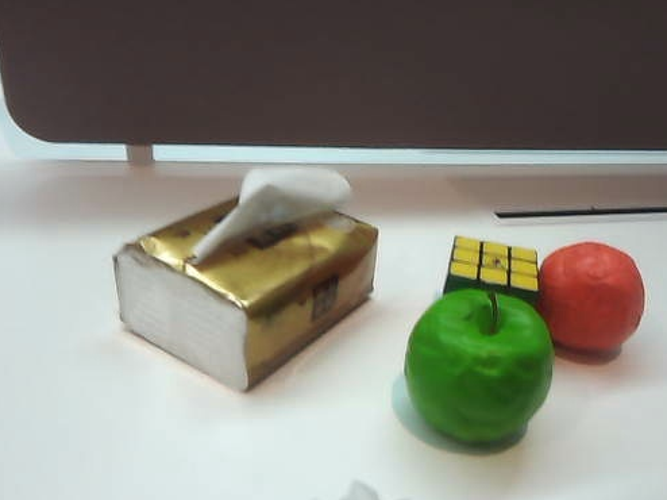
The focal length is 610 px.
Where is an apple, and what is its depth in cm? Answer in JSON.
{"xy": [479, 352], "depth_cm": 29.8}
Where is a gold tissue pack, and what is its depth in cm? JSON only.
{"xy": [234, 314], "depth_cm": 32.0}
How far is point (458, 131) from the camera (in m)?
0.67
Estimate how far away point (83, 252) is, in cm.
44.5
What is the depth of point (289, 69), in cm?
56.8
